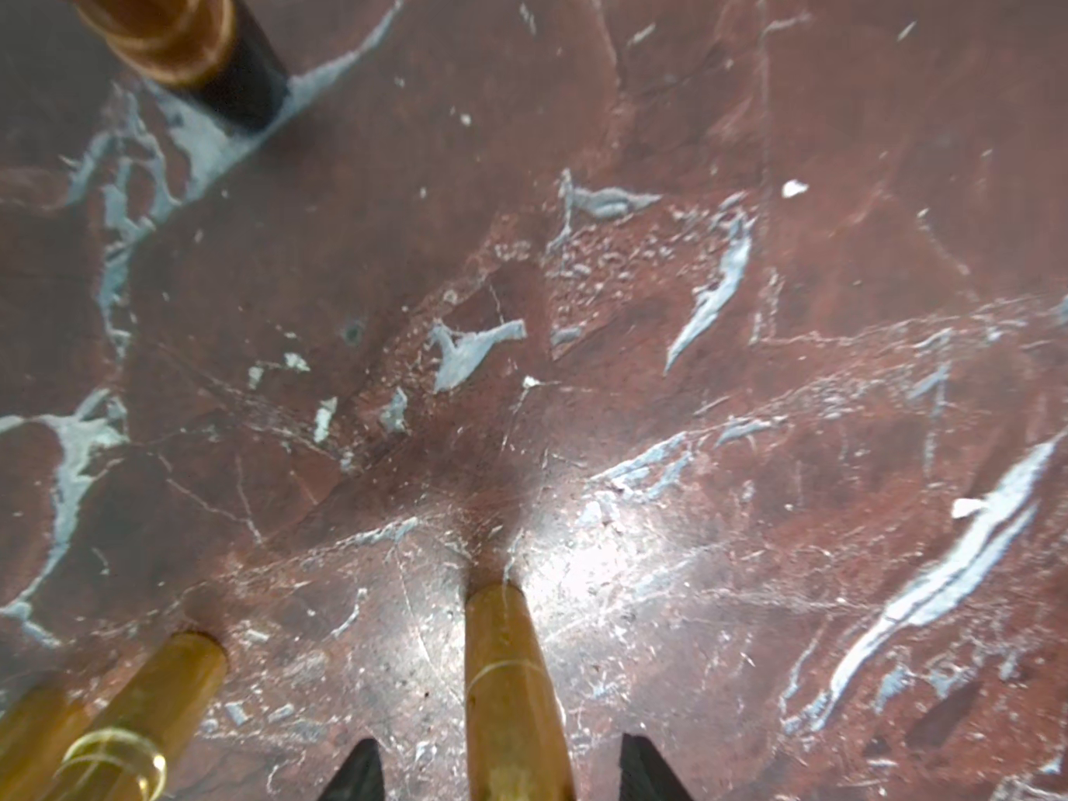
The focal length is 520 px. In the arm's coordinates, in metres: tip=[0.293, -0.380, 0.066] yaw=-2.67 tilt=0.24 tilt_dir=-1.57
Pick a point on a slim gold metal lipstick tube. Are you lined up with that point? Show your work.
Slim gold metal lipstick tube: pixel (517, 727)
Spot straight below the gripper: (502, 758)
Gap right in the picture ≈ 0.003 m
Gap up in the picture ≈ 0.005 m
Picture right, in the arm's axes = (cos(yaw), sin(yaw)) = (cos(-2.67), sin(-2.67)) = (-0.891, -0.454)
Picture up, in the arm's axes = (-sin(yaw), cos(yaw)) = (0.454, -0.891)
Move = gap right * picture right + gap up * picture up = 0.003 * (-0.891, -0.454) + 0.005 * (0.454, -0.891) = (0.000, -0.006) m
Target = tip + move = (0.293, -0.380) + (0.000, -0.006) = (0.293, -0.386) m
Distance to move = sqrt(0.000^2 + (-0.006)^2) = 0.006 m
Lined up (within 0.02 m)? 0.006 < 0.02, so yes
